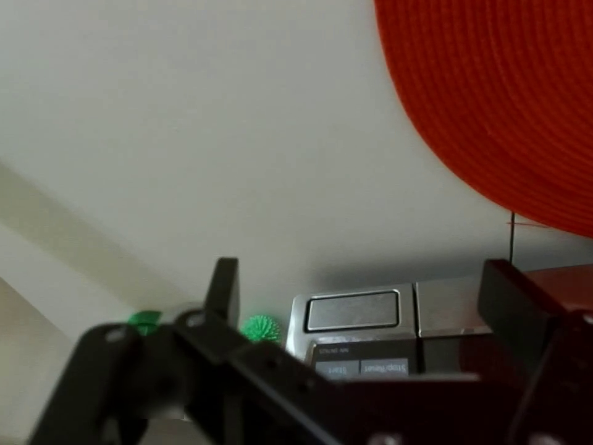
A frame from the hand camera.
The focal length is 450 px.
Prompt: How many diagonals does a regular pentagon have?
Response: A regular pentagon has five diagonals.

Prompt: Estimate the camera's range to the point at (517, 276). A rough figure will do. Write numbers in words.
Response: Fourteen centimetres

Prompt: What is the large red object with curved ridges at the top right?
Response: It looks like part of a round woven mat.

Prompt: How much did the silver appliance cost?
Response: I can't tell its price from the photo.

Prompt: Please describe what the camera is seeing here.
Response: The camera looks at a pale surface with part of a red, ridged round object at the top right. Near the bottom is a silver and dark appliance with labelled buttons, next to small green items, one of them spiky. Dark gripper parts cover much of the lower edge.

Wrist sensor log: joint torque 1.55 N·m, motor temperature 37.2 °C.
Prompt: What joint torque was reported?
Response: 1.55 N·m

